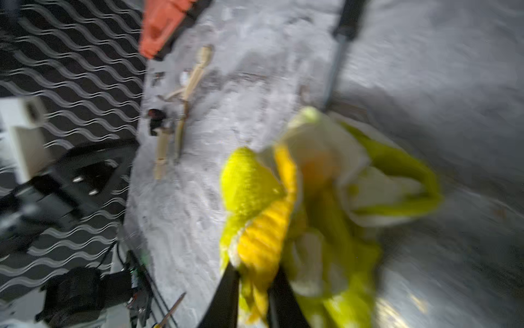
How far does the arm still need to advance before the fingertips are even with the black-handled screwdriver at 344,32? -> Around 11.6 cm to go.
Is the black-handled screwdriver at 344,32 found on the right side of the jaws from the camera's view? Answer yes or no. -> Yes.
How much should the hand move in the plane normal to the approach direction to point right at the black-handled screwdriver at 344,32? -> You'd move 7.3 cm to the right and 10.8 cm up.
